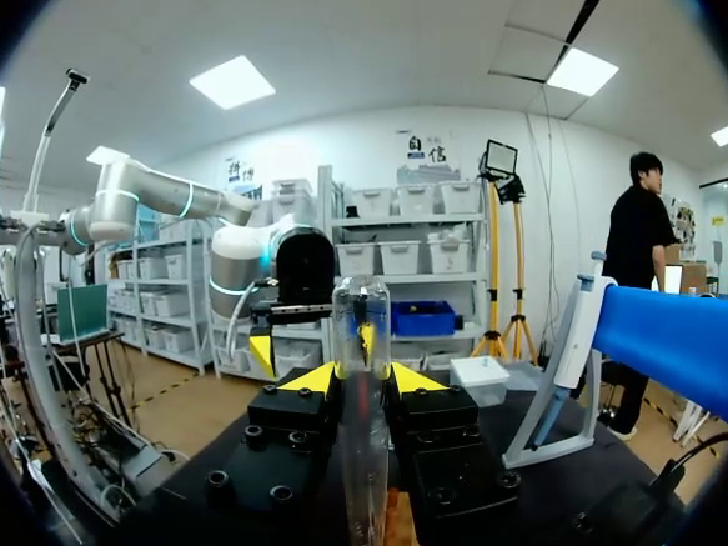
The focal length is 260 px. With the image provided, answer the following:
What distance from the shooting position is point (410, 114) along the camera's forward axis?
2.275 meters

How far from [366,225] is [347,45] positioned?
1450 mm

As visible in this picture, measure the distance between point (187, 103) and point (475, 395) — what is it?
3.006 m

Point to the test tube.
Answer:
(362,321)

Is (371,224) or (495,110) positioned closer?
(371,224)

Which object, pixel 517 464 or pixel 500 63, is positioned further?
pixel 500 63

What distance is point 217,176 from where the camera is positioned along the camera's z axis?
265.2 centimetres

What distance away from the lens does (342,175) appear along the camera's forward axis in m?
2.394

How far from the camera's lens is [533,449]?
0.205 m

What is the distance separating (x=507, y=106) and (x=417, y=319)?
2.346 metres

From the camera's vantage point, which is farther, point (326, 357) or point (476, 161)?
point (476, 161)

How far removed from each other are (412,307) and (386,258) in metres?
0.485

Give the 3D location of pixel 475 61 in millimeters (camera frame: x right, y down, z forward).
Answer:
(895, -1697, 1472)

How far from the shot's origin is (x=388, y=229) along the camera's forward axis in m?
2.200

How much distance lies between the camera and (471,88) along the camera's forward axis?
1.850 m

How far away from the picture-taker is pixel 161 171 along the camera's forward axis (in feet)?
9.397

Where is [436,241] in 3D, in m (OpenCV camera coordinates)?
(0.490, -0.211, 1.733)

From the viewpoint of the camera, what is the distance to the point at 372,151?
234.3cm
